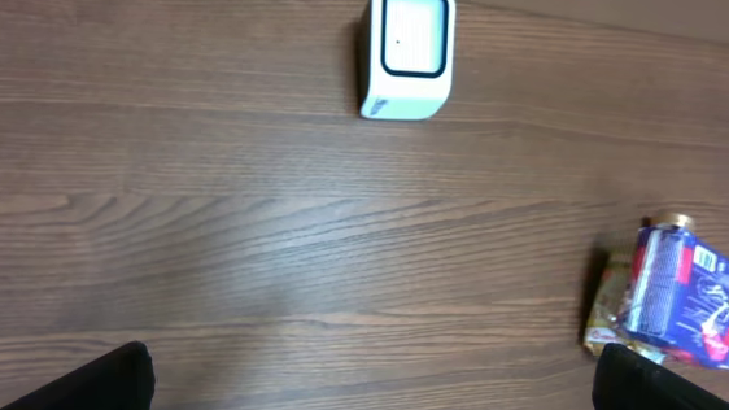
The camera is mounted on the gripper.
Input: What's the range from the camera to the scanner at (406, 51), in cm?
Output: Estimated at 42.6 cm.
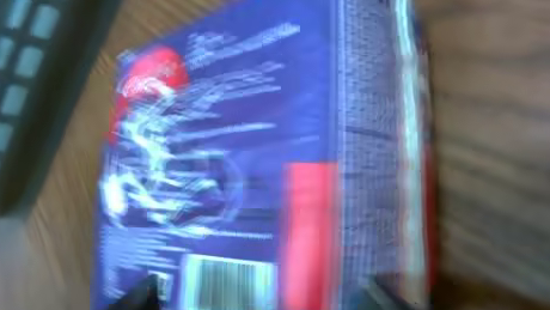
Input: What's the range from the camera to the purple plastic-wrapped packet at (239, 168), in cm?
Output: Estimated at 11.4 cm.
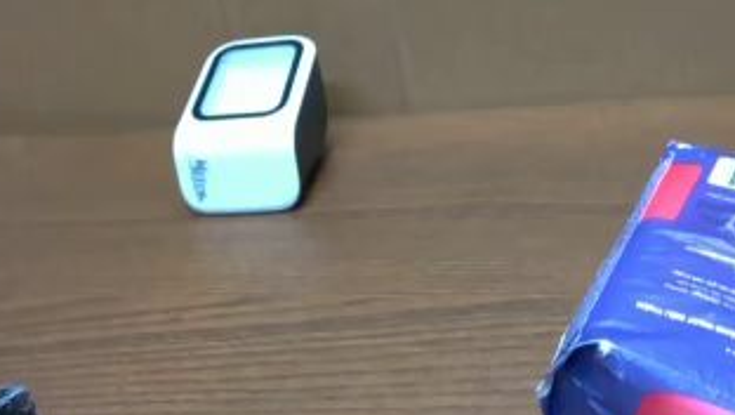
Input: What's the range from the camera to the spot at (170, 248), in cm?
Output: Estimated at 52.4 cm.
